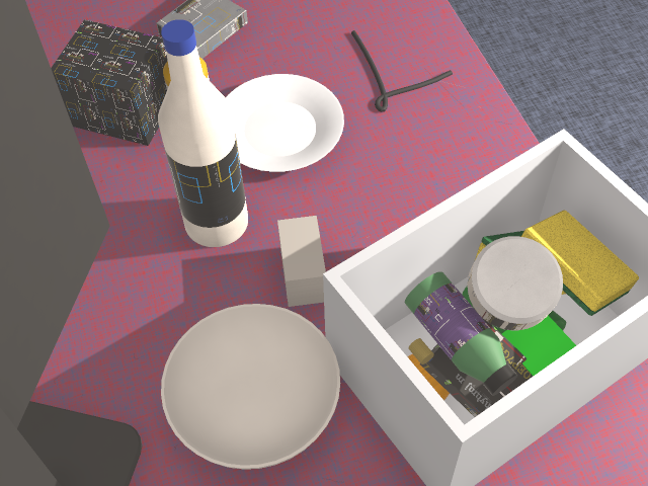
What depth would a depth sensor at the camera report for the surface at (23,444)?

775 millimetres.

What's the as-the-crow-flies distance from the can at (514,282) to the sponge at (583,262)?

97 millimetres.

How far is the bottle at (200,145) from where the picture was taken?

909 millimetres.

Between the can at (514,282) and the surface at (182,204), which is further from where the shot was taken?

The surface at (182,204).

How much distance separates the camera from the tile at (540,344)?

894 millimetres.

